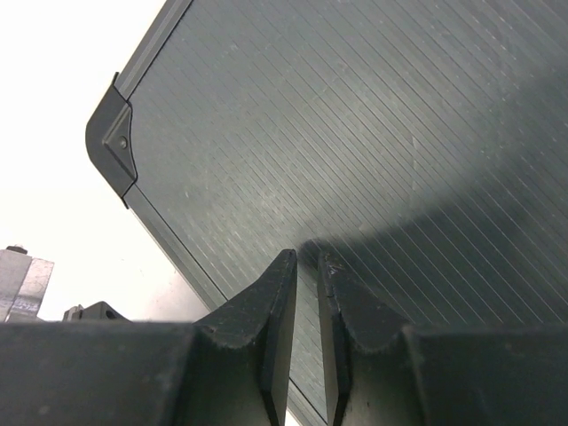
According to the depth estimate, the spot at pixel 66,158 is 32.5 centimeters from the camera.
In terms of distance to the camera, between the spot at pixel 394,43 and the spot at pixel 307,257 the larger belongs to the spot at pixel 307,257.
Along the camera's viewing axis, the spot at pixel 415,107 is 11.9 centimeters out.
